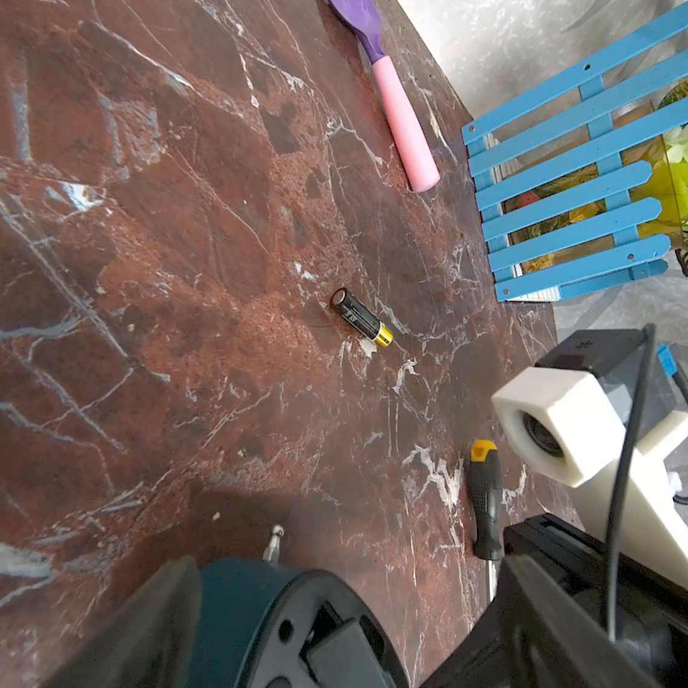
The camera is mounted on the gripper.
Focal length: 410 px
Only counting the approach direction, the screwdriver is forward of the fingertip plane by 19.2 cm.
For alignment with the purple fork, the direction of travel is right.
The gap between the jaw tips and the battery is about 16.5 cm.
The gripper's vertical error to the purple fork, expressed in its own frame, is 16.0 cm up.
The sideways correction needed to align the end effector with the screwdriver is 11.3 cm to the right.
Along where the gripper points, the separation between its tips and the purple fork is 34.2 cm.
